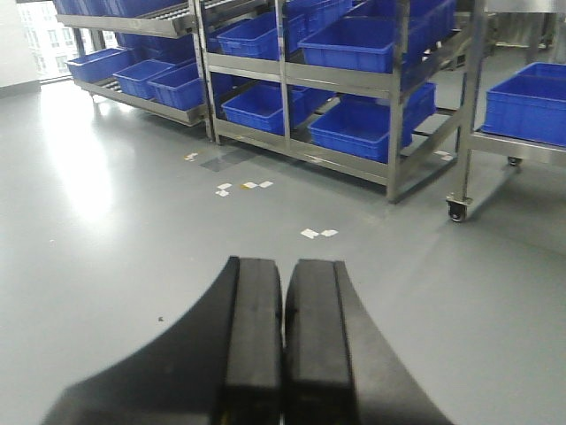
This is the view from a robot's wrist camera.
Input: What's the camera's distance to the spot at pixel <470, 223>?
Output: Approx. 172.8 centimeters.
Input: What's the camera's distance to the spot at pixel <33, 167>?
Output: Approx. 256.0 centimeters.
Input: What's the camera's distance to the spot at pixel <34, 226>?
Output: Approx. 196.2 centimeters.
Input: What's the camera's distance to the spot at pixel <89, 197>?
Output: Approx. 217.1 centimeters.
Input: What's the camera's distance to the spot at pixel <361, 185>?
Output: Approx. 208.5 centimeters.
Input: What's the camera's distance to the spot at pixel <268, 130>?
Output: Approx. 230.5 centimeters.
